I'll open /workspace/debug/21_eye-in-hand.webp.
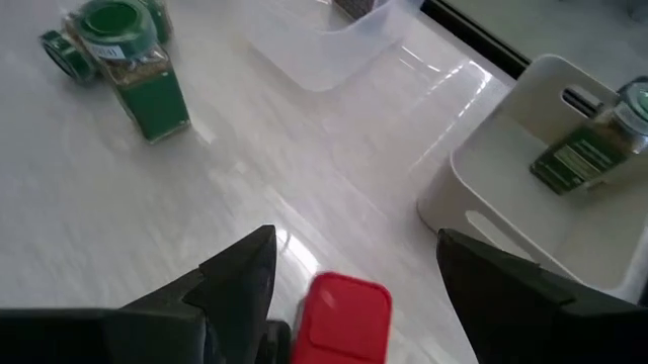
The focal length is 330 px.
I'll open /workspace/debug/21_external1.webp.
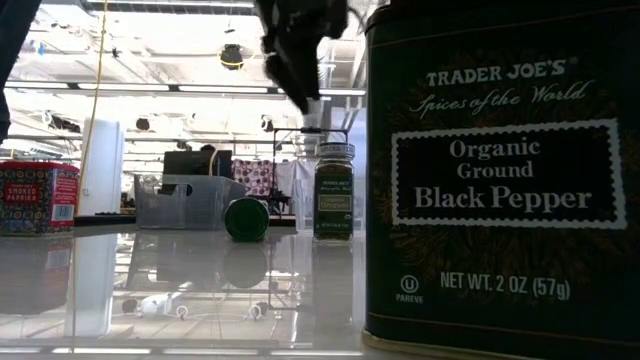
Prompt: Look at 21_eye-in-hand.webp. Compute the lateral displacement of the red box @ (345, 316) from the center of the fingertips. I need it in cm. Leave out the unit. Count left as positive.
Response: 0.1

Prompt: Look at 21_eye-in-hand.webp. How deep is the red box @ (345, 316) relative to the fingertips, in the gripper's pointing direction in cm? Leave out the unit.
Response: 3.8

